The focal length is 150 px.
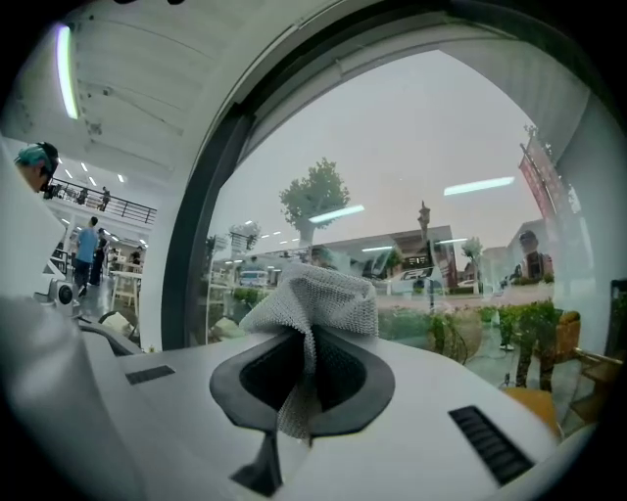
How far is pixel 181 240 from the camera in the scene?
59.9cm

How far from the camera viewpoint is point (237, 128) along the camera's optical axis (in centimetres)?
84.7

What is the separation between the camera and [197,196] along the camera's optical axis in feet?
2.189

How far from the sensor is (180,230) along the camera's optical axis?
0.597 meters

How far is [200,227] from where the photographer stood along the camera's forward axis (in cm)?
67.7

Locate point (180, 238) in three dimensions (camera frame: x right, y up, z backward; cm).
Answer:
(-65.4, 6.4, -59.6)

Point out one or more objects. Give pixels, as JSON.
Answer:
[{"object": "cloth", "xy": [316, 297]}, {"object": "window glass", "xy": [420, 165]}]

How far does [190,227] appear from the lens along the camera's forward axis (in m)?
0.636

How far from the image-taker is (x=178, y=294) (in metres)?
0.558

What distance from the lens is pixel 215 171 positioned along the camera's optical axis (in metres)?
0.746
